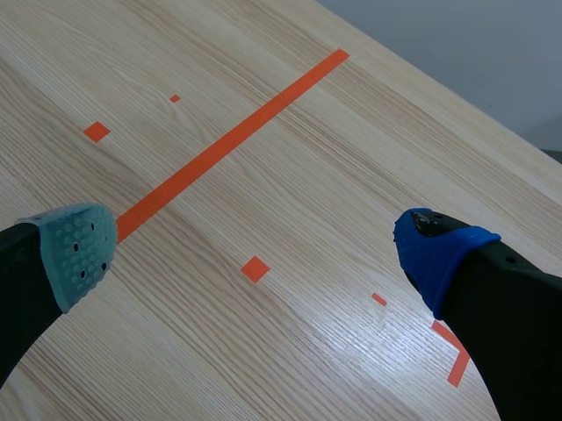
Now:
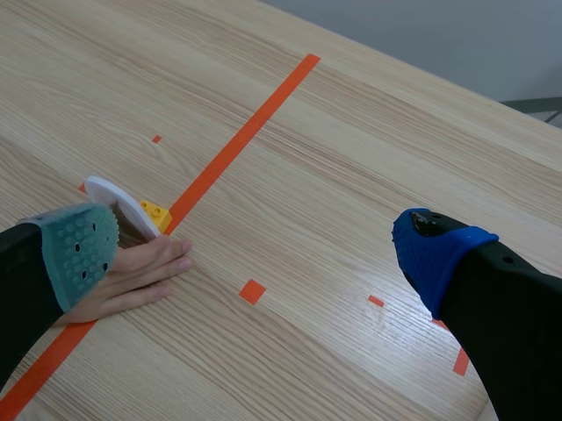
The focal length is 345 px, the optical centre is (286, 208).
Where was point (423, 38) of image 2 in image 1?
[433, 67]
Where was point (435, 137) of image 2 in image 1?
[451, 151]
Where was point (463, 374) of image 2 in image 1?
[456, 386]
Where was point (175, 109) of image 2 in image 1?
[198, 73]
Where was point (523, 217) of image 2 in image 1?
[526, 242]
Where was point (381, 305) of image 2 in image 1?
[384, 304]
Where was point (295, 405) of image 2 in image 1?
[285, 393]
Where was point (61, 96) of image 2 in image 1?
[78, 36]
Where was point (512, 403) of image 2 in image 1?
on the gripper
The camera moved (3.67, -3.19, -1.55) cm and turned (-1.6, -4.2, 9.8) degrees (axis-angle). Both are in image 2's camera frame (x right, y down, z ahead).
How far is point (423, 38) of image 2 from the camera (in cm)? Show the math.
Match in image 1: (433, 67)
Lens distortion: small
Without the rotation = (433, 67) rotated by (1.6, 4.2, -9.8) degrees = (437, 24)
Parallax in x = 437 − 423 = 14 px
Pixels from centre = 437 − 286 = 151 px
Depth = (focal length × move right − pixels from centre × move ahead) / parallax = (345 × 3.67 − 151 × (-1.55)) / 14 = (1266.15 − (-234.05)) / 14 = 1500.2 / 14 = 107.2 cm
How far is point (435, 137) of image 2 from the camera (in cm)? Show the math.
Match in image 1: (451, 151)
Lens distortion: small
Without the rotation = (451, 151) rotated by (1.6, 4.2, -9.8) degrees = (471, 108)
Parallax in x = 471 − 435 = 36 px
Pixels from centre = 471 − 286 = 185 px
Depth = (focal length × move right − pixels from centre × move ahead) / parallax = (345 × 3.67 − 185 × (-1.55)) / 36 = (1266.15 − (-286.75)) / 36 = 1552.9 / 36 = 43.1 cm
